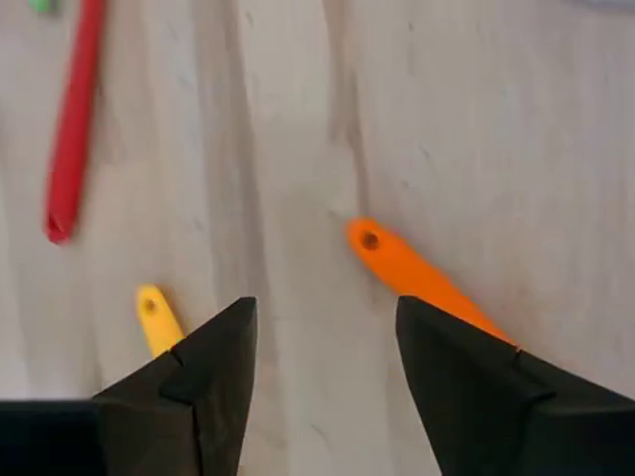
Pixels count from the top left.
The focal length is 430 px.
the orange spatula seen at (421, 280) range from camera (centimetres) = 18
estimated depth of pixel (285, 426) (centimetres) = 20
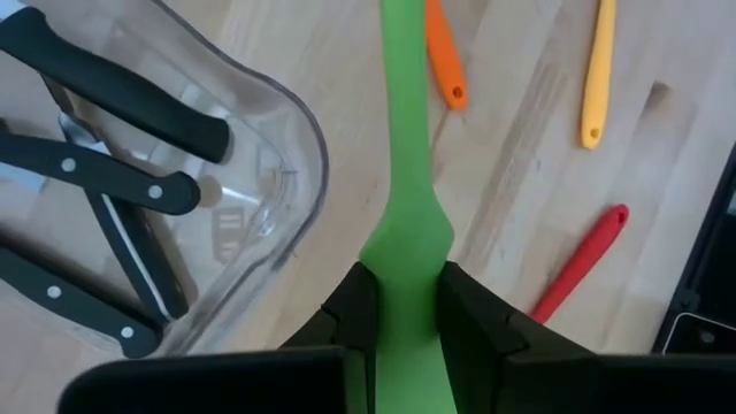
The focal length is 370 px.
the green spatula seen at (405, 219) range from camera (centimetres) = 8
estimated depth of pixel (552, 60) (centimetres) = 25
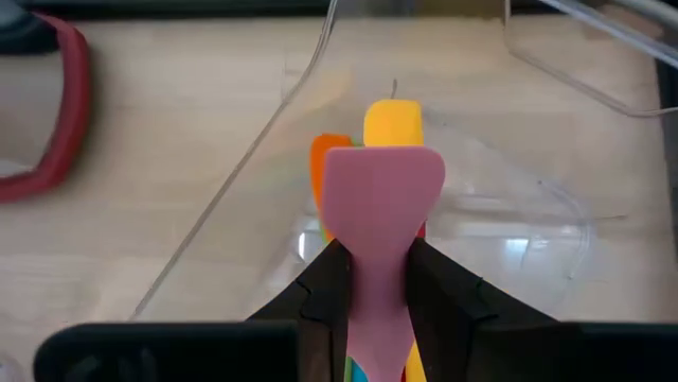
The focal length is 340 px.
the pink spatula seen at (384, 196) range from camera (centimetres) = 9
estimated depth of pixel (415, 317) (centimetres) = 9
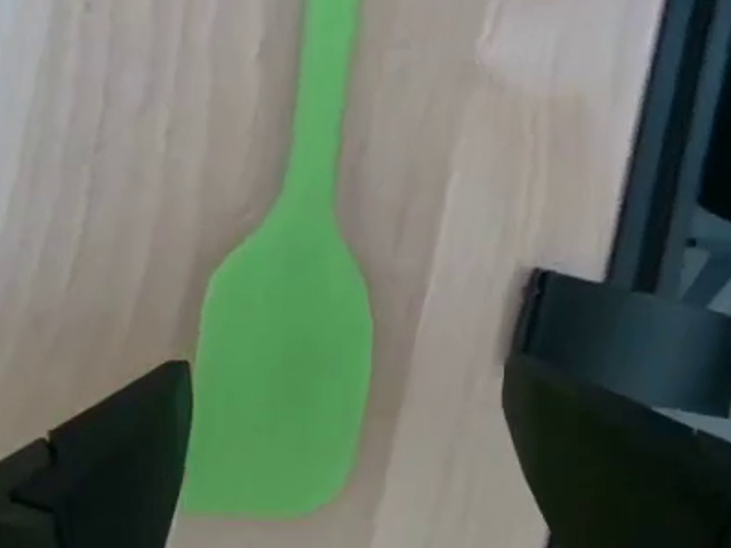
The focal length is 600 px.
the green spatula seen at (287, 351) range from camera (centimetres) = 12
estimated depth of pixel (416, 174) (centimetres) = 12
